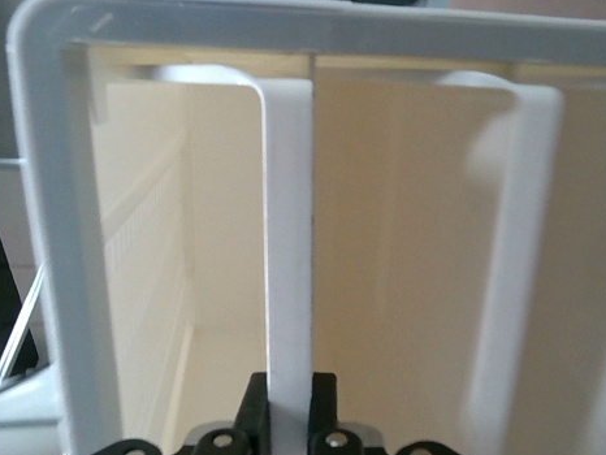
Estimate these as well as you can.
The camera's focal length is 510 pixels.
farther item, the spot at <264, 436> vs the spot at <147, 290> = The spot at <147, 290>.
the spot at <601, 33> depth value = 146 mm.
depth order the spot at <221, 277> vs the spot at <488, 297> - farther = The spot at <221, 277>.
